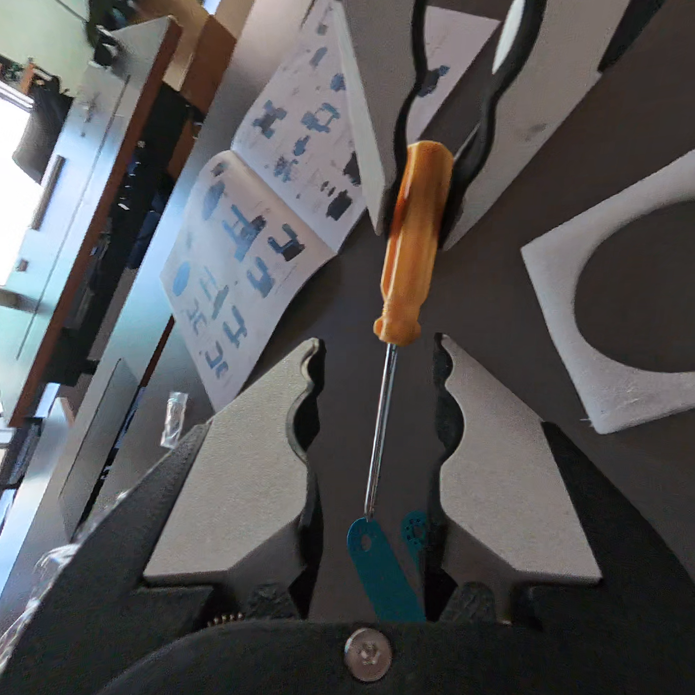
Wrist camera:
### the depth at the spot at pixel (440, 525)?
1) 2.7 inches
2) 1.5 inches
1

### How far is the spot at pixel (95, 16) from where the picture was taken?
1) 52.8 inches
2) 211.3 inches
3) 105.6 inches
3

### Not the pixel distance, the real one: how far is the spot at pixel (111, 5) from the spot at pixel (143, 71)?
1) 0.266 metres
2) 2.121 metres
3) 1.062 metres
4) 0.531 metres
2

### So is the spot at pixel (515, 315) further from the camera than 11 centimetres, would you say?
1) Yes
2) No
1

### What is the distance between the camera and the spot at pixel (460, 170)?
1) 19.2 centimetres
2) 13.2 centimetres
2

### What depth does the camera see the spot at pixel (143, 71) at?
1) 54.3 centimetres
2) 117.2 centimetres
2

